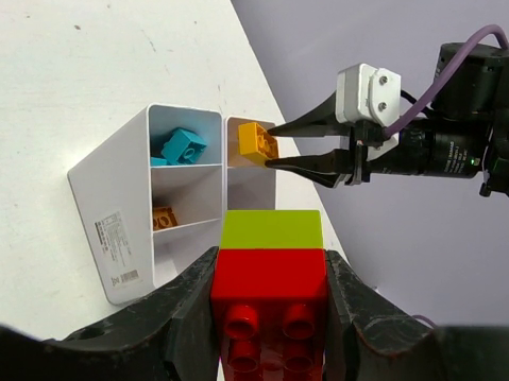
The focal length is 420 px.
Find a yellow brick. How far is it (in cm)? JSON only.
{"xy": [258, 146], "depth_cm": 42.1}
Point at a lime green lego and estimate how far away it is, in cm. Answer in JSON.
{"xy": [249, 228], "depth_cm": 13.7}
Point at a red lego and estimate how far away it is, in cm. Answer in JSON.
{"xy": [268, 295], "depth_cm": 11.4}
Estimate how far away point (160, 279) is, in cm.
45.3
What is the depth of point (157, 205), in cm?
46.5
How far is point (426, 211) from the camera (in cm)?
80.0
